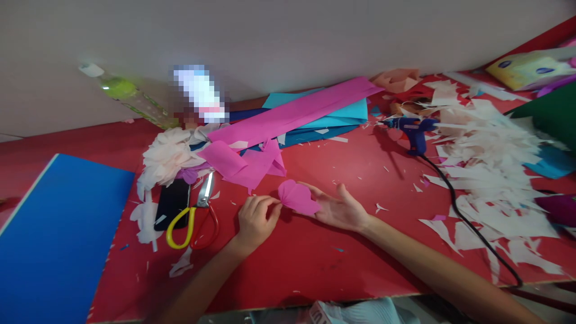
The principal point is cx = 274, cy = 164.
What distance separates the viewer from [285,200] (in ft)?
0.878

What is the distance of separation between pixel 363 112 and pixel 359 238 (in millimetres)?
389

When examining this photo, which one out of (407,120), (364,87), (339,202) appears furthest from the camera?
(364,87)

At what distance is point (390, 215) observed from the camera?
0.287 meters

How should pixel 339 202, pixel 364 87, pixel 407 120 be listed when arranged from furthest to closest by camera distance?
pixel 364 87 → pixel 407 120 → pixel 339 202

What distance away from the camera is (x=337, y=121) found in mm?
384

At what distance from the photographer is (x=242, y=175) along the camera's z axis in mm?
354

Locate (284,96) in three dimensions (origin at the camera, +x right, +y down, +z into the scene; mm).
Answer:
(30, -281, 442)

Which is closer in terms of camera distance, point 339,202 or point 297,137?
point 339,202

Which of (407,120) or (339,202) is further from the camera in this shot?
(407,120)

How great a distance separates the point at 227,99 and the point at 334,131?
12.90 inches

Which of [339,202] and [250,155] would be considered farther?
[250,155]

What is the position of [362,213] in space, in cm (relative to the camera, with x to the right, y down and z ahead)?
(14.4, 10.9, 23.1)

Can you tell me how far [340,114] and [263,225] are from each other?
1.289 feet

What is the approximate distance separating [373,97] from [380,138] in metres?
0.193

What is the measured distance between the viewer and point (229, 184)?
0.349 meters

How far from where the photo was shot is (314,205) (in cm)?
23.3

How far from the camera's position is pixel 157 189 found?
0.364 meters

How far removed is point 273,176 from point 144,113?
1.317 feet

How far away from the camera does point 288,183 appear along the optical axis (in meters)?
0.273

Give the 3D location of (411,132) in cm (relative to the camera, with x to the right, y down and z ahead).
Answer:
(30.4, -9.4, 31.3)

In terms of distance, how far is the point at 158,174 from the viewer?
0.320 meters

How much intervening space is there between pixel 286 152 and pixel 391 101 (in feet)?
1.252
